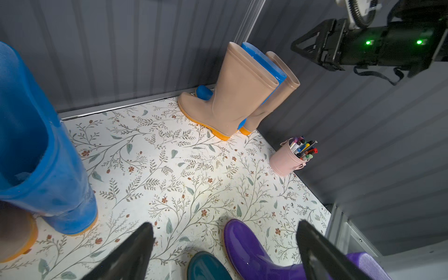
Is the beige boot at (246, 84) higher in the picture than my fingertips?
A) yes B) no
A)
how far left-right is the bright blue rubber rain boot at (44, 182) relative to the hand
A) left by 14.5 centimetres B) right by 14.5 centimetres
A)
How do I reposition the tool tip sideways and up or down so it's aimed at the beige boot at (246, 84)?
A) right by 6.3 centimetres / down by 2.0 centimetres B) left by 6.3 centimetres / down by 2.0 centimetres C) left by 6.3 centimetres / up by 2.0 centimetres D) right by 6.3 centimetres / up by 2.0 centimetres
D)
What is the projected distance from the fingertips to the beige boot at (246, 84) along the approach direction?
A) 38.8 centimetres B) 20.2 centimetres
A)
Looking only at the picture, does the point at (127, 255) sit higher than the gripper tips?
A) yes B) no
B)
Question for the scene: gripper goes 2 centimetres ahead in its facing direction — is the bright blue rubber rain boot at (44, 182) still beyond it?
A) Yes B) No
A)
